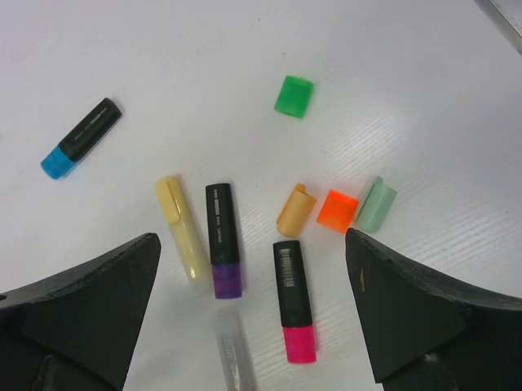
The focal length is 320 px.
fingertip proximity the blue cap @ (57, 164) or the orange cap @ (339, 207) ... The orange cap
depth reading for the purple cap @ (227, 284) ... 29 cm
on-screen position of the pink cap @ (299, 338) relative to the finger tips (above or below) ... Below
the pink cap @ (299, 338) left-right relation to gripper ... Right
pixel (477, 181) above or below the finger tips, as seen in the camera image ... Above
